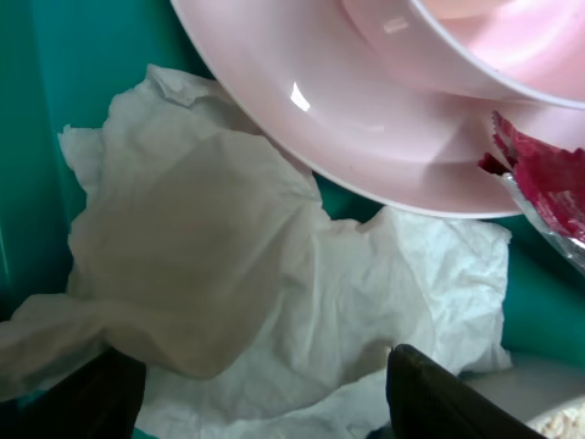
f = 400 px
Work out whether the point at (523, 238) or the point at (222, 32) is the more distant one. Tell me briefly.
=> The point at (523, 238) is more distant.
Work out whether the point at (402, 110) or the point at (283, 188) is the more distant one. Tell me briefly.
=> The point at (402, 110) is more distant.
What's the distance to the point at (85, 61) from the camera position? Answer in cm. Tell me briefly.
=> Maybe 11.1 cm.
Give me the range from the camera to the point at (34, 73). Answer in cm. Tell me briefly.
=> Somewhere near 10.8 cm.
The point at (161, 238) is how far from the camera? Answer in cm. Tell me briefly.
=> 9.4 cm from the camera.
